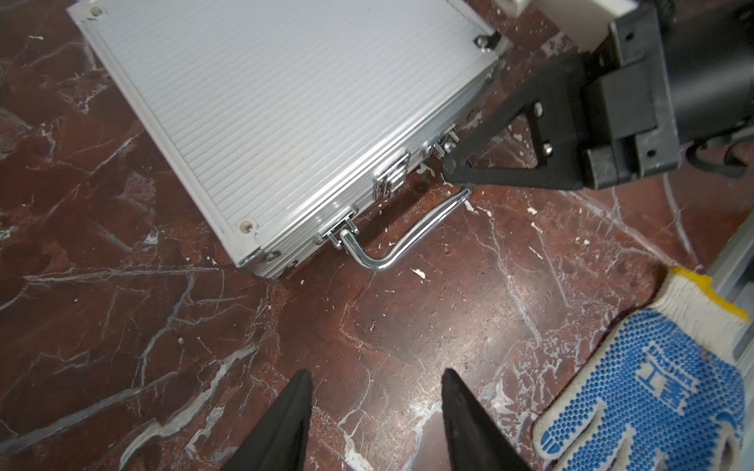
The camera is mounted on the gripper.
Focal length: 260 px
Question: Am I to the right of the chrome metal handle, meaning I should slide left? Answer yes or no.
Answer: No

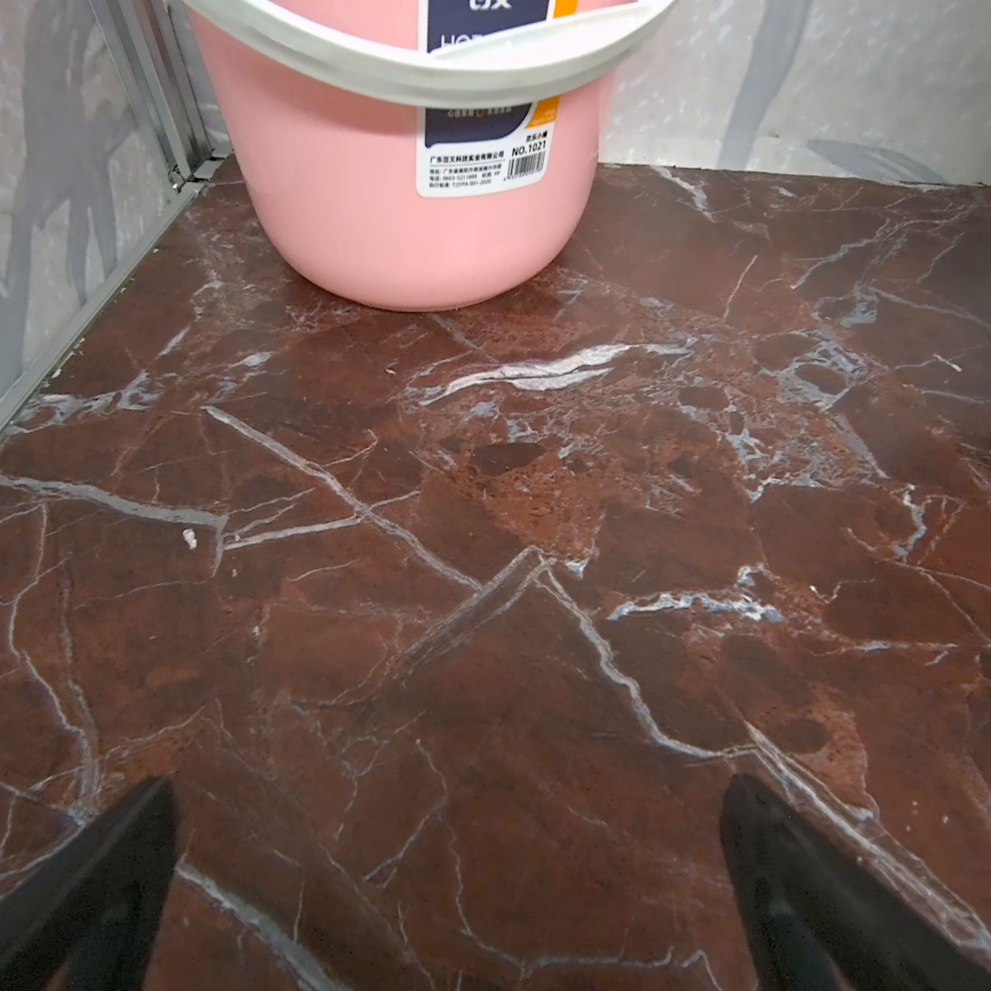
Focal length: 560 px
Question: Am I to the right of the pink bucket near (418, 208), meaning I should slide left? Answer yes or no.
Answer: Yes

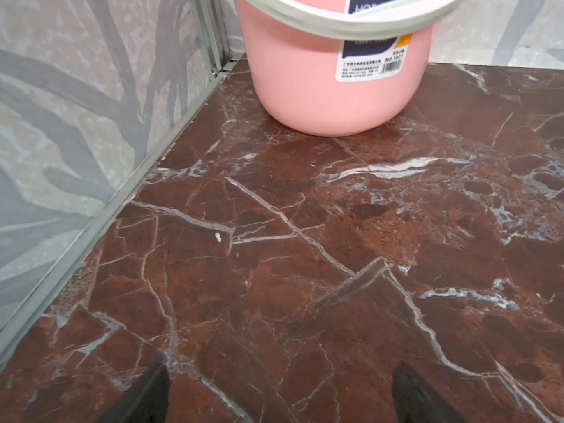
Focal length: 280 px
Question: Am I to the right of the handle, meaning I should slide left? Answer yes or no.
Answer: No

